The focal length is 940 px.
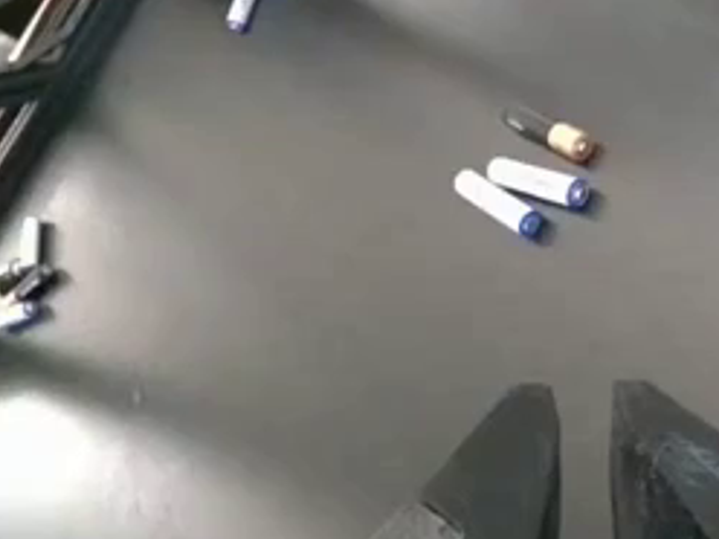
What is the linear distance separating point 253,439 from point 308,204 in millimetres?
112

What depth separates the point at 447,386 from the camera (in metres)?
0.342

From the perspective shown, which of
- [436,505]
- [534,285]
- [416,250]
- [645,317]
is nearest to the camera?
[436,505]

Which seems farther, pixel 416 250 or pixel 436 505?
pixel 416 250

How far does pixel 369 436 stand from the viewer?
0.362m

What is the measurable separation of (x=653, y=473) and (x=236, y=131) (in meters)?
0.459

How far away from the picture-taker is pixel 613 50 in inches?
13.43

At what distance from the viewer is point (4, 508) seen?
1.825 feet

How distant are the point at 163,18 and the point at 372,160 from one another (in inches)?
11.35

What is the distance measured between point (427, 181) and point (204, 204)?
0.550 ft

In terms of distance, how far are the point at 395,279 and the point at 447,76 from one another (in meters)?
0.094

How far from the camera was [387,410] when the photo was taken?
0.361 meters

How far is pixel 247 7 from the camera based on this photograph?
1.825 ft

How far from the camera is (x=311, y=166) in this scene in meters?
0.457

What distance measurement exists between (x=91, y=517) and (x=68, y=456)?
5.0 cm

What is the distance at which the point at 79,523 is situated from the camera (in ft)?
1.610

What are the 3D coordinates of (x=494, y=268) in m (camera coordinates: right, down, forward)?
(0.051, -0.001, 0.346)

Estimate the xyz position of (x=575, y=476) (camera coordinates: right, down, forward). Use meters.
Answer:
(0.069, 0.065, 0.289)

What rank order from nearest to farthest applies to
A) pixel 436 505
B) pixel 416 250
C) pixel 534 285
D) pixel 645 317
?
pixel 436 505 < pixel 645 317 < pixel 534 285 < pixel 416 250

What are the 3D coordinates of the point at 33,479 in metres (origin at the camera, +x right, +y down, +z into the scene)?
(-0.177, 0.116, 0.542)

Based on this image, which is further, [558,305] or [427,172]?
[427,172]

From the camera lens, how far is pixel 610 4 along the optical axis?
1.152 ft

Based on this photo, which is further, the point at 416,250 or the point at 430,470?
the point at 416,250
